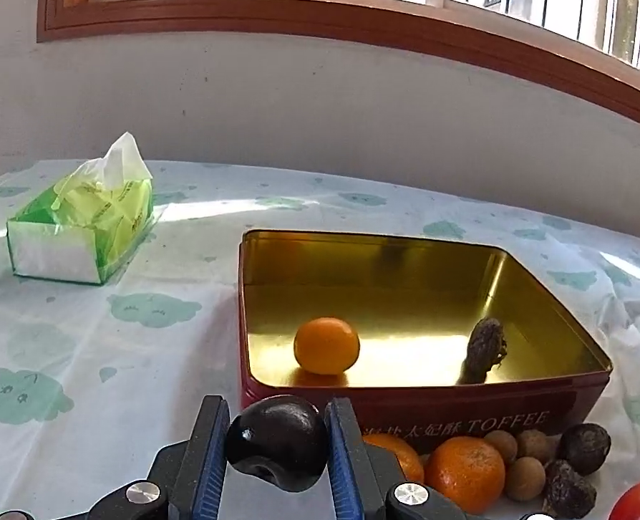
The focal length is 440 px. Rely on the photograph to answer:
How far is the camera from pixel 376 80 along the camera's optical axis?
2.349ft

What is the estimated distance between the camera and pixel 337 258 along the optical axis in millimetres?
363

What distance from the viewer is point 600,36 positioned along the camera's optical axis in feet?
2.69

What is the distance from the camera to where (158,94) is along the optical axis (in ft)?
2.41

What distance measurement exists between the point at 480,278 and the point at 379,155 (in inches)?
16.98

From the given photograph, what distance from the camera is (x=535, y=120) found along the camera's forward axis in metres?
0.72

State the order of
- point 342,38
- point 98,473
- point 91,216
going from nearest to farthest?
point 98,473 → point 91,216 → point 342,38

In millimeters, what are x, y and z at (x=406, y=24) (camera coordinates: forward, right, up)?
(663, 155, 399)

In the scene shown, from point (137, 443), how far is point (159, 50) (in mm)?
719

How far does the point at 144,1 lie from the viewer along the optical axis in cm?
65.0

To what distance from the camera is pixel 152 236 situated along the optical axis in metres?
0.42

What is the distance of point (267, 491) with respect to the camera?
0.620 feet

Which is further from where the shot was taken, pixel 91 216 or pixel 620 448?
pixel 91 216

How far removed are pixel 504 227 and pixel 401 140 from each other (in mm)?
260

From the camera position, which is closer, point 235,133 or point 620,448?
point 620,448

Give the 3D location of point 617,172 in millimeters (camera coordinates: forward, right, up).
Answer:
(748, 618, 190)

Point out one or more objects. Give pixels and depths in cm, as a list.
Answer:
- toffee tin [417, 412]: 20.6 cm
- dark plum [277, 444]: 10.3 cm
- orange [327, 345]: 26.2 cm

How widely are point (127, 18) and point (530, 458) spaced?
85.1 centimetres
